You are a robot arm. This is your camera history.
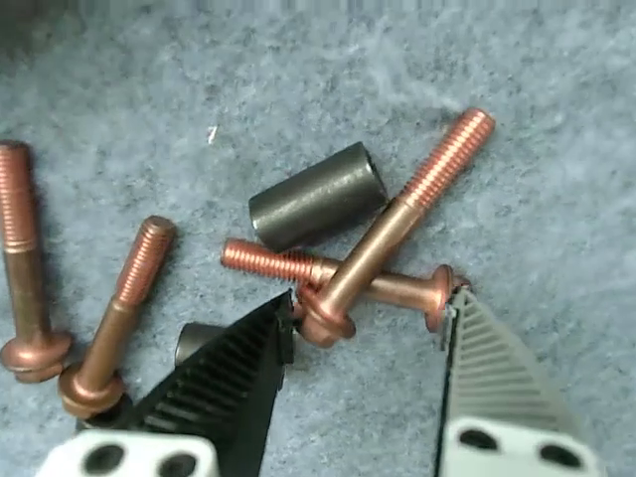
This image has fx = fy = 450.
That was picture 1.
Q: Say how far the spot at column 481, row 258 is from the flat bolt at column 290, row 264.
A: 58 mm
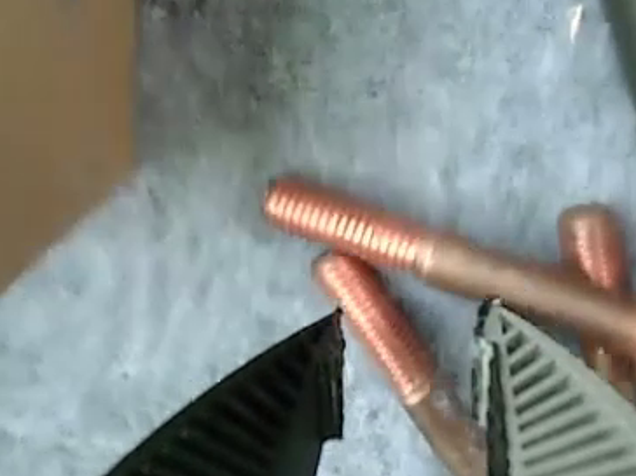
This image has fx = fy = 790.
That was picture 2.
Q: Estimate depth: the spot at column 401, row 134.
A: 127 mm
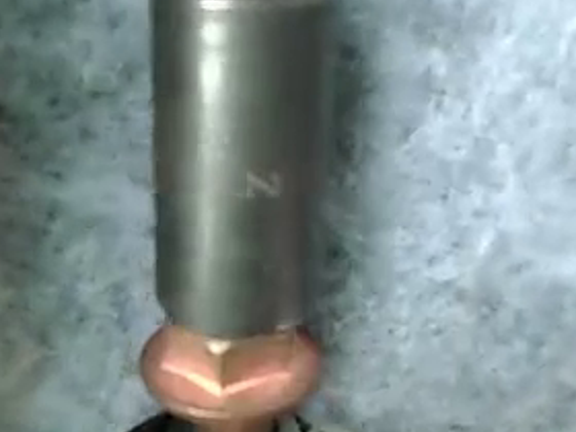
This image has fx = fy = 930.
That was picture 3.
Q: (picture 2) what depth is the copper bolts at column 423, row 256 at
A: 126 mm
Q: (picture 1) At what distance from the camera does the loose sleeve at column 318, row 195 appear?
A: 113 mm
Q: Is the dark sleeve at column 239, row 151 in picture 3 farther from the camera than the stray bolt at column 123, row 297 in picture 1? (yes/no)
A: No
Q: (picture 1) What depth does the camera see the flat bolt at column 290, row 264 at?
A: 131 mm
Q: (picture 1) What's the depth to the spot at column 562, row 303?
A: 143 mm
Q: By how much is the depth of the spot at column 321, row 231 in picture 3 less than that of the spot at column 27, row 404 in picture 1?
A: 63 mm
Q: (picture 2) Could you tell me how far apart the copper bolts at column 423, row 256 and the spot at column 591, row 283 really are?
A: 28 mm
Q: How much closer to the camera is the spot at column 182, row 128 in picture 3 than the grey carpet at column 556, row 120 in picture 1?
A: 23 mm
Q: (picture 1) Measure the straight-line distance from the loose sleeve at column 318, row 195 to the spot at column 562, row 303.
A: 89 mm
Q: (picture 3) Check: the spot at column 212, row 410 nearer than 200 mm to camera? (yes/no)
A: Yes
